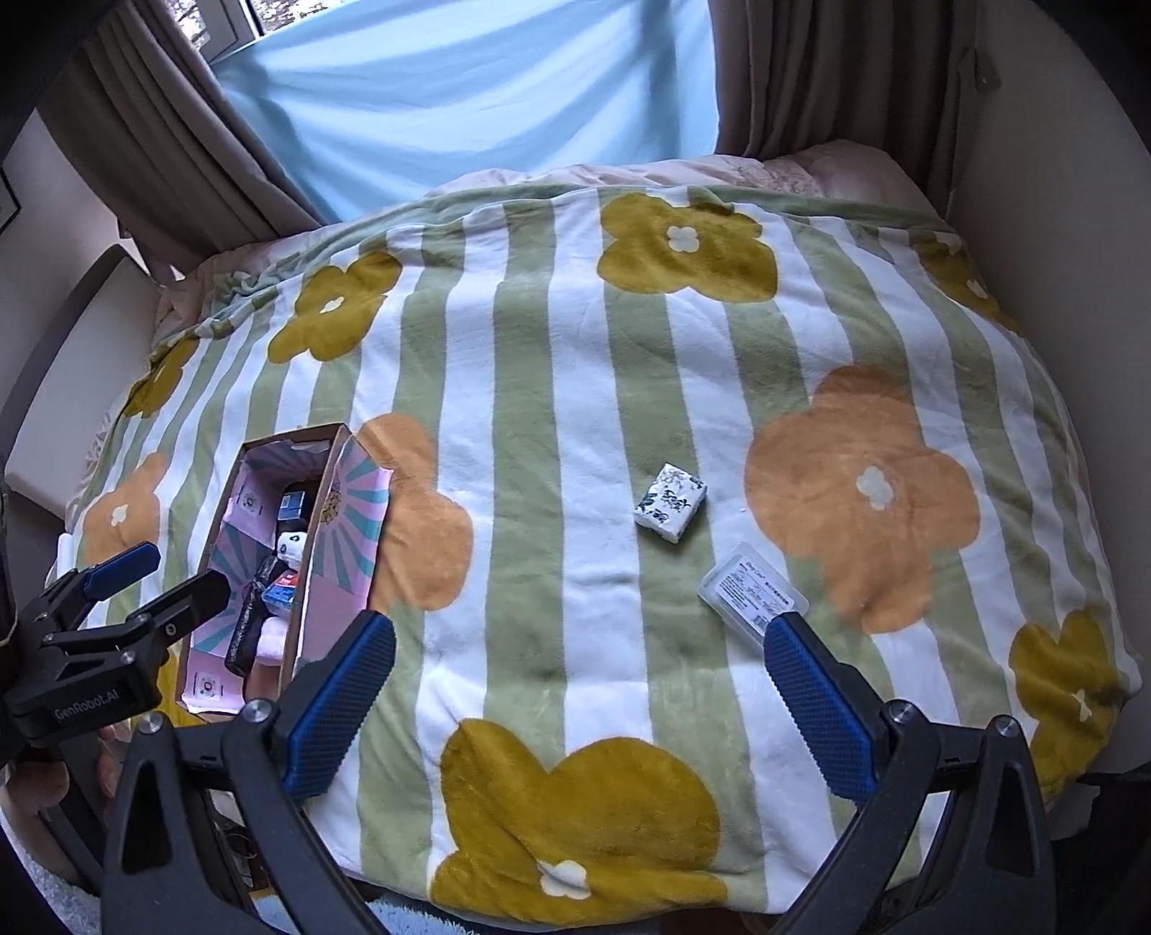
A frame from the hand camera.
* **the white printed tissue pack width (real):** 2.0 inches
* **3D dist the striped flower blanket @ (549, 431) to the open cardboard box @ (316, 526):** 10.2 inches
